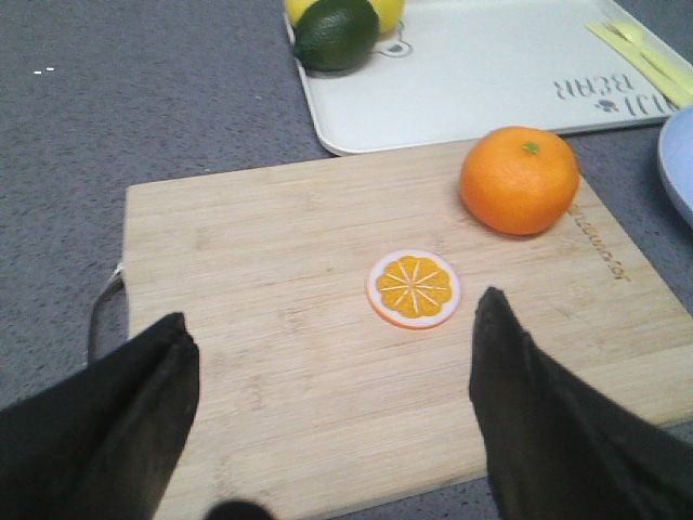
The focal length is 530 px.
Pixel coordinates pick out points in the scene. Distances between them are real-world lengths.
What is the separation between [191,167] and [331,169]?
0.366 ft

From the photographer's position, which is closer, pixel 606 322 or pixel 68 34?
pixel 606 322

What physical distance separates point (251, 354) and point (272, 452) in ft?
0.178

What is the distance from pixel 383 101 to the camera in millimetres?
481

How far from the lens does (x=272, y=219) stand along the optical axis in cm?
36.1

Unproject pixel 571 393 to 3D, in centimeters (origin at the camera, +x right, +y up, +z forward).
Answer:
(3.5, -2.5, 8.4)

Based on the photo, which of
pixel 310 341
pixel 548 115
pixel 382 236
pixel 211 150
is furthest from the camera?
pixel 548 115

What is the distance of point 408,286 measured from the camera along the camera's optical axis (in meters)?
0.325

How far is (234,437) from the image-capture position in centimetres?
26.5

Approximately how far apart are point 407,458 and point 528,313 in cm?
11.6

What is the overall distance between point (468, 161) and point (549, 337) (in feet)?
0.402

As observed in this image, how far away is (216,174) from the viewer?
38.7 cm

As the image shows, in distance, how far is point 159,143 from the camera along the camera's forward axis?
432mm

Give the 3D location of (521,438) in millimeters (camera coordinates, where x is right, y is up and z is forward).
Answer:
(30, -35, 93)

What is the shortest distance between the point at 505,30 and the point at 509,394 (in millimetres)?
559

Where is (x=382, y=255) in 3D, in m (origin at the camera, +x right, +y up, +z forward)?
(0.023, -0.012, 0.345)

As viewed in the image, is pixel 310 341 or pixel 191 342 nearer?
pixel 191 342

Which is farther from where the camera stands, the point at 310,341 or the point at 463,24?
the point at 463,24

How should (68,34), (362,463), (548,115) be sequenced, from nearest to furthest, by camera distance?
(362,463)
(548,115)
(68,34)

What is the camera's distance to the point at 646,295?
1.074ft

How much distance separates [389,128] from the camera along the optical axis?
1.488 feet

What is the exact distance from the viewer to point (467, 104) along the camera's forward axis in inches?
18.92

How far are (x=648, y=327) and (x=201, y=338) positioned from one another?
25.8cm
